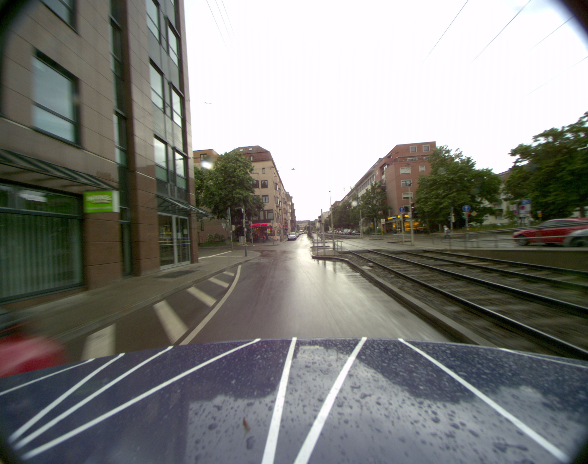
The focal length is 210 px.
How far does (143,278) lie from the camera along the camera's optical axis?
7620mm

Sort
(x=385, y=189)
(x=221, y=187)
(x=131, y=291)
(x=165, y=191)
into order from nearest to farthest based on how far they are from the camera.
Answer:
(x=131, y=291), (x=165, y=191), (x=221, y=187), (x=385, y=189)

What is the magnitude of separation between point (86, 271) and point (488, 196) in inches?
2149

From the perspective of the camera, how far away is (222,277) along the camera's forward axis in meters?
8.58

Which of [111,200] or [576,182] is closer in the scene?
[111,200]

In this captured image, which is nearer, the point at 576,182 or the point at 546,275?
the point at 546,275

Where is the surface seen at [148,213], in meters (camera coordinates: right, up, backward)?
(-5.78, 0.82, -8.14)

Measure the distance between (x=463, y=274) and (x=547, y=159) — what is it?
25.0 metres

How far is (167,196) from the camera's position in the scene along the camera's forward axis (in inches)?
375

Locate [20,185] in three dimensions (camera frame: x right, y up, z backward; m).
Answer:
(-5.92, 1.06, -4.45)

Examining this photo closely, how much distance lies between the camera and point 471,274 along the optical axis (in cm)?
783

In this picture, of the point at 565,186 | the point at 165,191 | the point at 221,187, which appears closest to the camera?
the point at 165,191

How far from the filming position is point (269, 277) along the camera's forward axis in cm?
826

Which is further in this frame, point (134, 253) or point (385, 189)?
point (385, 189)

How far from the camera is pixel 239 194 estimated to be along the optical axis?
31.4 meters

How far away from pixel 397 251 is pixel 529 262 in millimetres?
8072

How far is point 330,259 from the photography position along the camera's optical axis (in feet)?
42.9

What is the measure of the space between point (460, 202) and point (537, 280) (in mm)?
29980

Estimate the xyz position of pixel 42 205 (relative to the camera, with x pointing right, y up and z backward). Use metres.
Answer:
(-7.52, 0.86, -6.16)

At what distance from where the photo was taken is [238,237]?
3610cm

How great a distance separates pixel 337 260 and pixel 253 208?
80.9 ft

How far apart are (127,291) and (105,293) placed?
556 mm

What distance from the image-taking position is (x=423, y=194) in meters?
34.5
